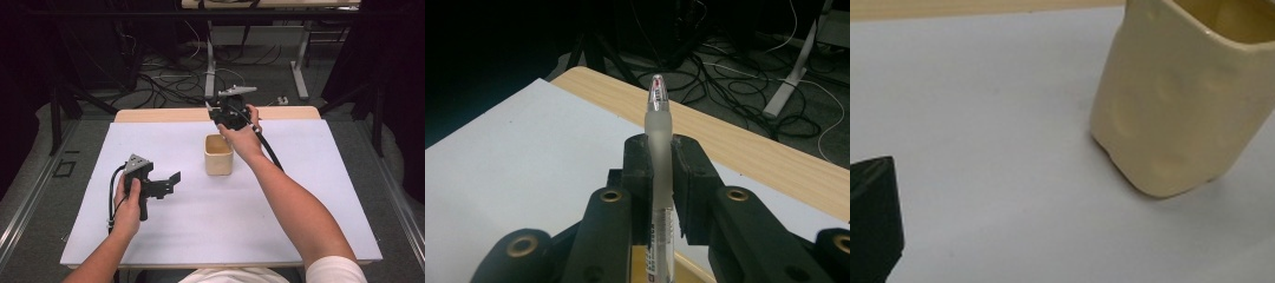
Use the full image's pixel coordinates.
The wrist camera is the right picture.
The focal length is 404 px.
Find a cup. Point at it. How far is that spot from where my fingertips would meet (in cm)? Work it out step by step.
Where the fingertips would meet: pixel (1105, 174), depth ≈ 11.2 cm
Cup: pixel (1196, 84), depth ≈ 19.3 cm
Forward = object depth - fingertip depth = 19.3 - 11.2 = 8.1 cm
Right of the fingertips ≈ 5.1 cm
Down from the fingertips ≈ -4.2 cm
Distance = sqrt(forward^2 + right^2 + down^2) = sqrt(8.1^2 + 5.1^2 + (-4.2)^2) = 10.5 cm
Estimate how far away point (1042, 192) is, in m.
0.239
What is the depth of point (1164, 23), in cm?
19.5
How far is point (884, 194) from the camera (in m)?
0.078
